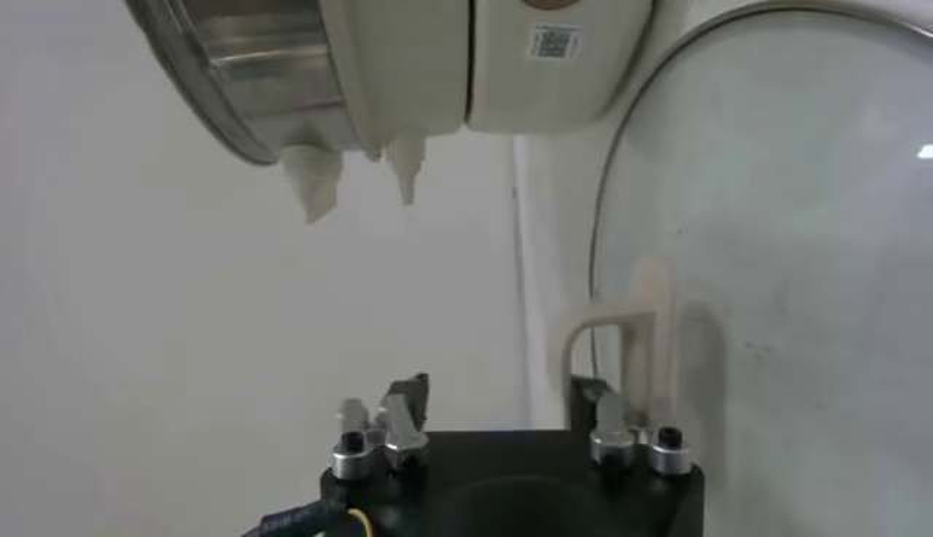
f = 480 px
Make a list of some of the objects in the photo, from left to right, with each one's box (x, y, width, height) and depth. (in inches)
- cream electric appliance: [127, 0, 525, 222]; 8.6 in
- round glass lid: [592, 3, 341, 534]; 6.0 in

